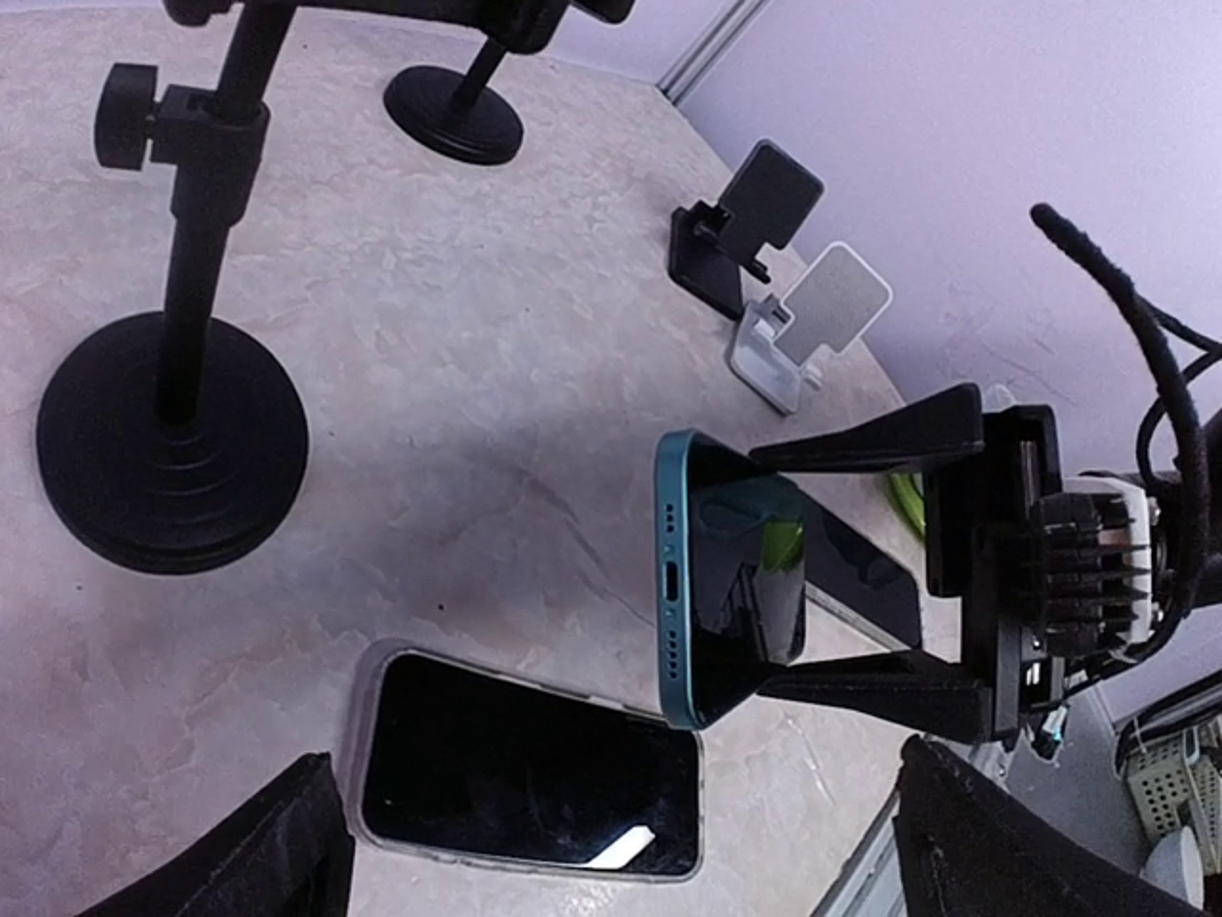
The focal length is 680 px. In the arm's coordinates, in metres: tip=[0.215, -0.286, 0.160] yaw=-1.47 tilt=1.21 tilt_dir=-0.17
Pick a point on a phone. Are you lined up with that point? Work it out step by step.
Phone: at (489, 768)
Where the gripper would land if lowered straight down: (369, 843)
Offset right in the picture ≈ 0.043 m
Offset up in the picture ≈ 0.035 m
Picture right, in the arm's axes = (cos(yaw), sin(yaw)) = (cos(-1.47), sin(-1.47)) = (0.101, -0.995)
Picture up, in the arm's axes = (-sin(yaw), cos(yaw)) = (0.995, 0.101)
Move = offset right × picture right + offset up × picture up = 0.043 × (0.101, -0.995) + 0.035 × (0.995, 0.101) = (0.039, -0.039) m
Goal = tip + move = (0.215, -0.286) + (0.039, -0.039) = (0.254, -0.325) m
Length of the move = √(0.039² + (-0.039)²) = 0.055 m
Lined up (within 0.02 m)? 0.055 ≥ 0.02, so no
